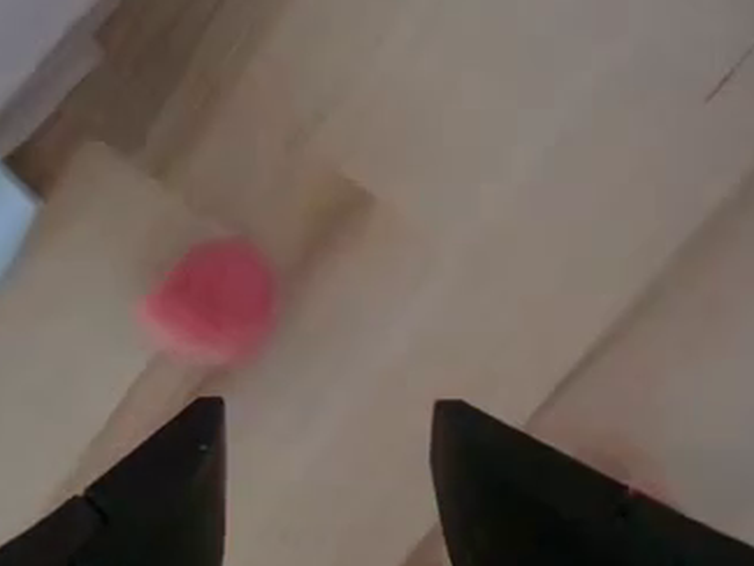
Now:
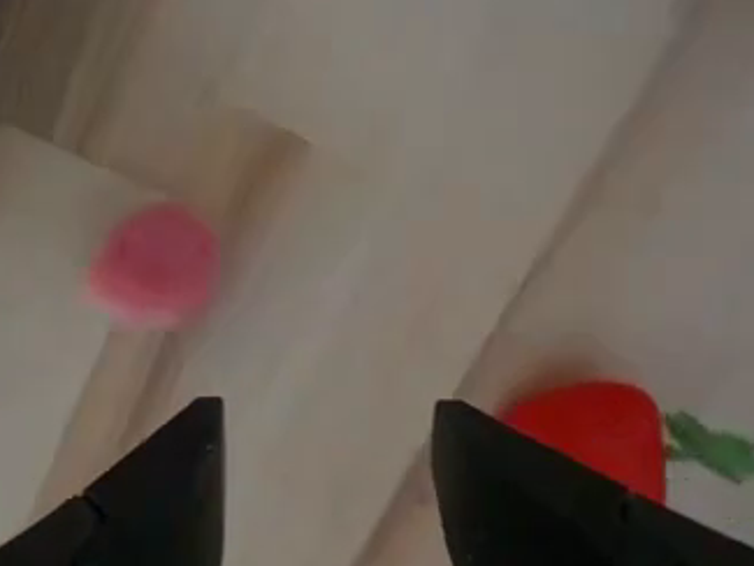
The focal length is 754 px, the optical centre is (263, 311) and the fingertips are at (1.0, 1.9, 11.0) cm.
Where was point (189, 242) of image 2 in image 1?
[251, 281]
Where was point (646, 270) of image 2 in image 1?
[698, 377]
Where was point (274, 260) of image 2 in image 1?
[329, 312]
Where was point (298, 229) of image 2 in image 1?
[359, 285]
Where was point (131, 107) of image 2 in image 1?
[217, 142]
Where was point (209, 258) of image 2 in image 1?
[268, 300]
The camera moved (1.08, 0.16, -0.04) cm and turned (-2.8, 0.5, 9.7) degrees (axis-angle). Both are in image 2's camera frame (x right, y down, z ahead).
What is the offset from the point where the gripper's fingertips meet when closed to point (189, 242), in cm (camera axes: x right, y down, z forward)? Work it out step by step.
Same point in image 1: (251, 281)
Lens distortion: small
Without the rotation = (251, 281) rotated by (2.8, -0.5, -9.7) degrees = (236, 247)
Shift in x = 236 − 189 = 47 px
Pixels from centre = 236 − 263 = -27 px
Depth = (focal length × move right − pixels from centre × move ahead) ÷ shift = (754 × 1.08 − (-27) × (-0.04)) ÷ 47 = (814.32 − 1.08) ÷ 47 = 813.24 ÷ 47 = 17.3 cm
Right of the camera = (x − centre x) × depth ÷ focal length = (189 − 263) × 17.3 ÷ 754 = -1.7 cm
Down from the camera = (y − centre y) × depth ÷ focal length = (242 − 311) × 17.3 ÷ 754 = -1.6 cm
Offset = (right, down, depth) − fingertips = (-1.7, -1.6, 17.3) − (1.0, 1.9, 11.0) = (-2.7, -3.5, 6.3) cm
Would the fingertips close on that exact spot? no
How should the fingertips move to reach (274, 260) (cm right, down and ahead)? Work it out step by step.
Same point in image 1: (329, 312)
Lens distortion: small
Without the rotation = (329, 312) rotated by (2.8, -0.5, -9.7) degrees = (319, 265)
Shift in x = 319 − 274 = 45 px
Pixels from centre = 319 − 263 = 56 px
Depth = (focal length × move right − pixels from centre × move ahead) ÷ shift = (754 × 1.08 − 56 × (-0.04)) ÷ 45 = (814.32 − (-2.24)) ÷ 45 = 816.56 ÷ 45 = 18.1 cm
Right of the camera = (x − centre x) × depth ÷ focal length = (274 − 263) × 18.1 ÷ 754 = 0.3 cm
Down from the camera = (y − centre y) × depth ÷ focal length = (260 − 311) × 18.1 ÷ 754 = -1.2 cm
Offset = (right, down, depth) − fingertips = (0.3, -1.2, 18.1) − (1.0, 1.9, 11.0) = (-0.7, -3.1, 7.1) cm
Would the fingertips close on that exact spot? no
